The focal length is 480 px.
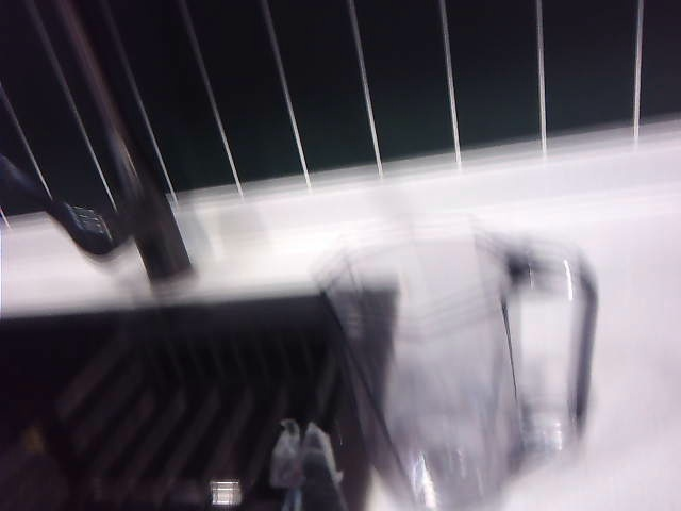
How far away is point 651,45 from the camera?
394mm

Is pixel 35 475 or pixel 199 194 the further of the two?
pixel 199 194

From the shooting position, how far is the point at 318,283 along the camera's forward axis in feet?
1.476

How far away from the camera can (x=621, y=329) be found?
12.24 inches

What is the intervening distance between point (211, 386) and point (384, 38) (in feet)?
1.105

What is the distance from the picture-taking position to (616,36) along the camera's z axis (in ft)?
1.301

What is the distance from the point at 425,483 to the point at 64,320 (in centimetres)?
39.0

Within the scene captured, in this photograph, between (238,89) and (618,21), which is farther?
(238,89)

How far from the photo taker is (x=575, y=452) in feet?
0.763

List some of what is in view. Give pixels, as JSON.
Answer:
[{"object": "clear mug", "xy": [458, 363]}]

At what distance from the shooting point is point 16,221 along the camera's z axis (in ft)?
1.946

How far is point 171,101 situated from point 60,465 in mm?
340

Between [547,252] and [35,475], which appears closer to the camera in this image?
[35,475]

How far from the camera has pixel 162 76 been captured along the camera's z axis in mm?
482

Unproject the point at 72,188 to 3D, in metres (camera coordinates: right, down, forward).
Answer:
(-0.313, -0.074, 0.556)

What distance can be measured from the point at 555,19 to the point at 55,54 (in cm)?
47.4

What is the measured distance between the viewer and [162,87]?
48.7 centimetres

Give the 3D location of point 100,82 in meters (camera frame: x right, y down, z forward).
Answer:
(-0.208, -0.145, 0.411)
